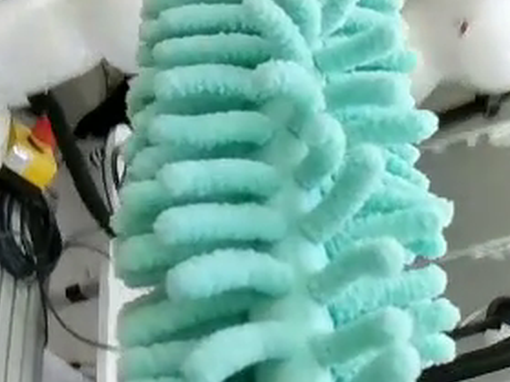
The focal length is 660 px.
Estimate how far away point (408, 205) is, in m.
0.121
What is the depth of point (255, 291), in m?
0.103
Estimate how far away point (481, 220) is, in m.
2.659
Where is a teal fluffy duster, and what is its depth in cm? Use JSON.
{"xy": [280, 223], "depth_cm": 10.6}
